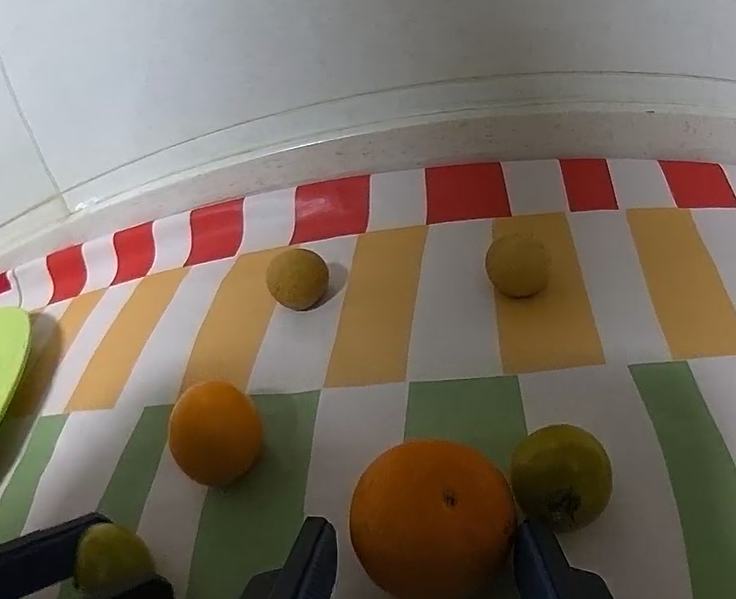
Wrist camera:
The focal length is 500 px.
Prompt: Of the two, point (181, 64) and point (557, 275), which one is farther back?
Response: My answer is point (181, 64).

Prompt: In this picture, how far from the camera is the medium orange near (215, 433)?
Response: About 0.146 m from the camera.

Prompt: Tell me the distance from the viewpoint to point (315, 22).
Response: Somewhere near 0.246 m.

Prompt: What distance is point (403, 154) from the camera at?
Response: The camera is 0.274 m from point (403, 154).

Prompt: Measure point (315, 22) to the medium orange near (215, 433), straight line.
Response: Roughly 0.218 m.

Prompt: What's the depth to point (374, 98)?
Response: About 0.271 m from the camera.

